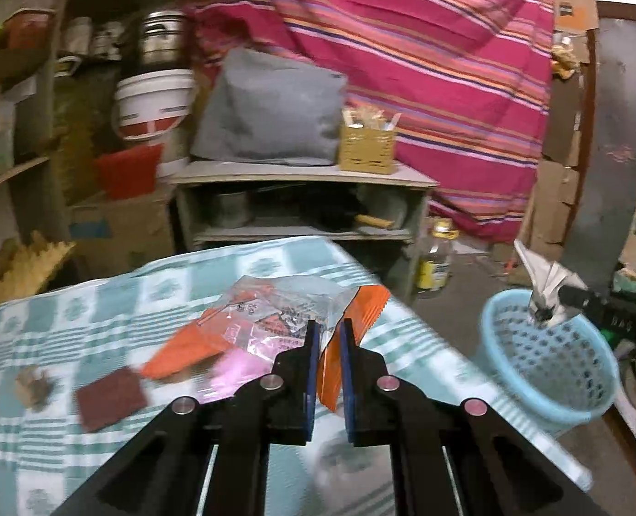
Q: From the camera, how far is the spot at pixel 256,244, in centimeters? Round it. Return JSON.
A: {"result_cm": 48}
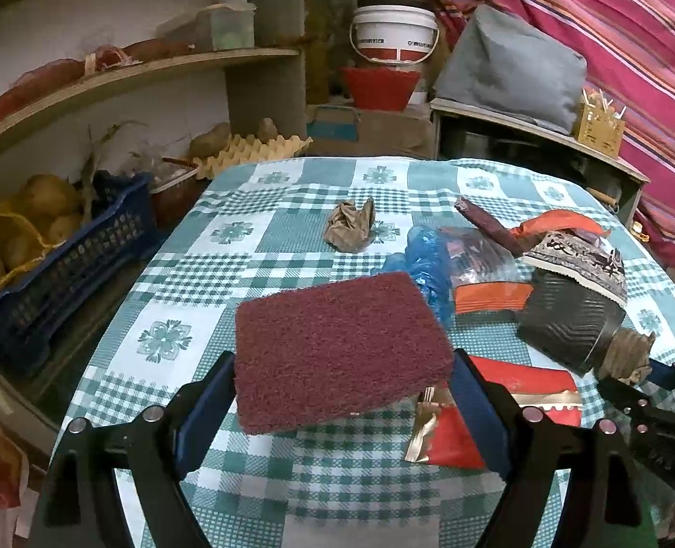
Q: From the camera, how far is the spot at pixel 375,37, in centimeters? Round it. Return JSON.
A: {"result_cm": 74}
